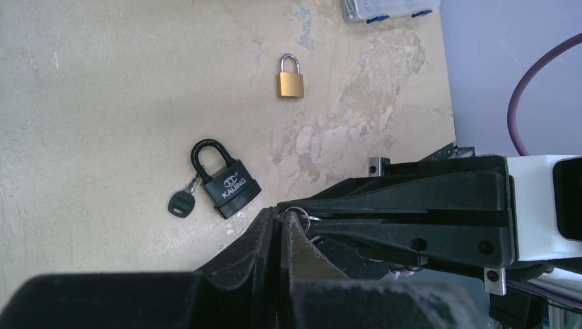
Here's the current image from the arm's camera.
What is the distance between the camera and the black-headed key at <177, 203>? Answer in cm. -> 32.1
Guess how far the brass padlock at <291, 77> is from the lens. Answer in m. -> 0.386
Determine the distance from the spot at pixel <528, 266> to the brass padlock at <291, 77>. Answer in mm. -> 312
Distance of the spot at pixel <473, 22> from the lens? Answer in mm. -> 585
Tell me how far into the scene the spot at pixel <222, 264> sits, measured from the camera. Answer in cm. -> 7.8
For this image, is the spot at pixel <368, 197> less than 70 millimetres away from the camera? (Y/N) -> N
